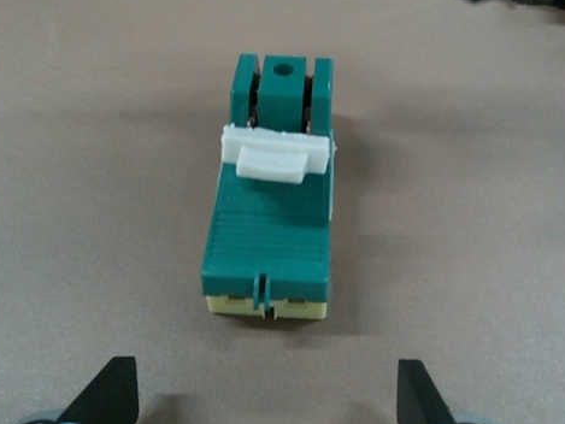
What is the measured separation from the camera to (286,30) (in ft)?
0.985

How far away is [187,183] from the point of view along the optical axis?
8.62 inches

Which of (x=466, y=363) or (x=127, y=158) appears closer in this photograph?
(x=466, y=363)

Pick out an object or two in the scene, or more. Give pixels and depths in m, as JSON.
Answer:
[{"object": "white lever", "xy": [274, 152], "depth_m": 0.161}, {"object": "switch", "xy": [271, 218], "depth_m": 0.168}]

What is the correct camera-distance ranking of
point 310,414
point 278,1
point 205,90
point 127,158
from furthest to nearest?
point 278,1 → point 205,90 → point 127,158 → point 310,414

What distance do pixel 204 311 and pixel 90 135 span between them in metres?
0.120

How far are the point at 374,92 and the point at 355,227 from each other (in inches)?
3.80

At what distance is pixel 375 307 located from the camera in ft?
0.585

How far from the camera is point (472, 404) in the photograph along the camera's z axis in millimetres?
155

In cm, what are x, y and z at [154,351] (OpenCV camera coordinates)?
(-4.6, 5.0, 16.9)

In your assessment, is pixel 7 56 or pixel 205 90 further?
pixel 7 56

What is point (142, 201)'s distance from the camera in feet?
0.697

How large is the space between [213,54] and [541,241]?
0.677 ft

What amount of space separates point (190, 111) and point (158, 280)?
10.3cm

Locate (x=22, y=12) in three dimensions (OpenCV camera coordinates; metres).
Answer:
(-0.175, -0.134, 0.316)

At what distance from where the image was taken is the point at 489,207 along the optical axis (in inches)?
8.20

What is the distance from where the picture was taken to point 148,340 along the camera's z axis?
17.2 centimetres

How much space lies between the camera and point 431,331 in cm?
17.2
